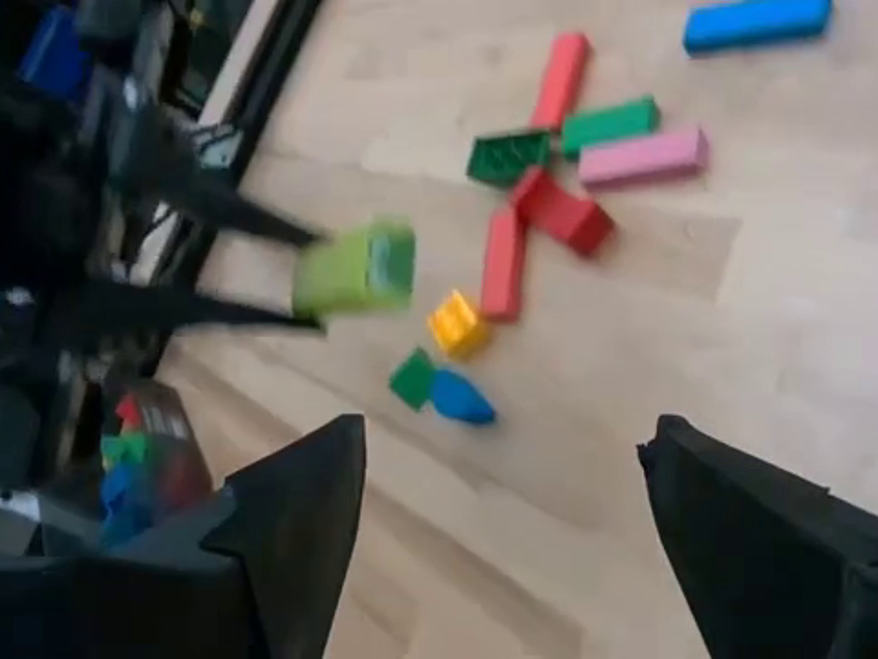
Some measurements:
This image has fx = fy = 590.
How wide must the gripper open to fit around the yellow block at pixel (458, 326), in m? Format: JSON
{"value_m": 0.039}
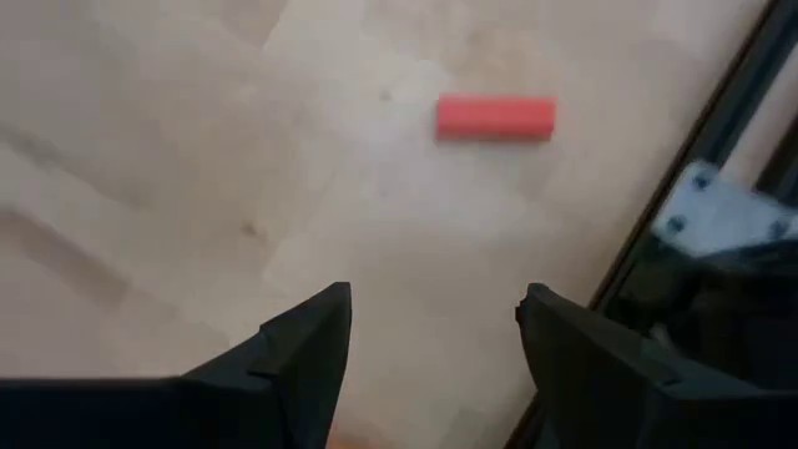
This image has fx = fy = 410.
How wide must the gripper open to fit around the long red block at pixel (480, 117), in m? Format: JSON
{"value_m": 0.026}
